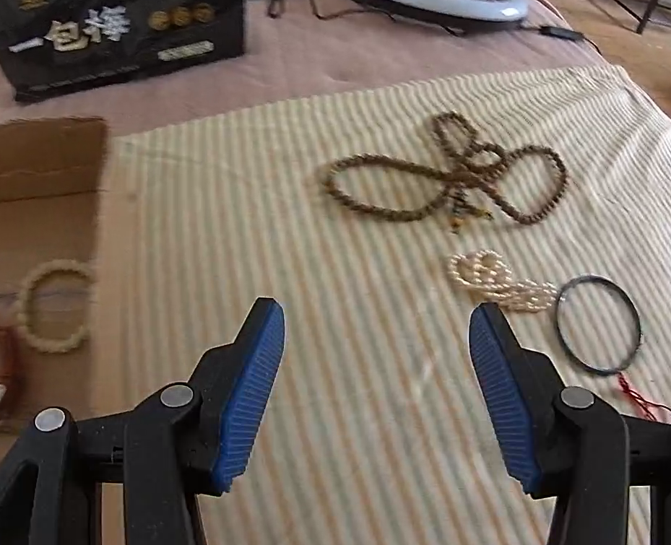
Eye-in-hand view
The range from the camera to the spot at pixel (510,370) is 9 cm.
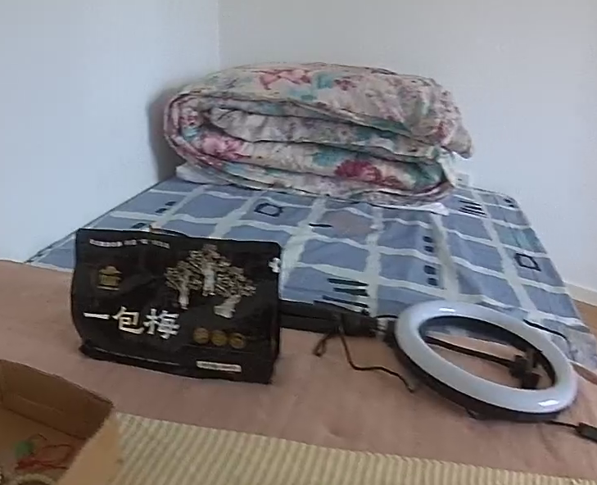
The range from the camera to the spot at pixel (88,51) is 94 cm.
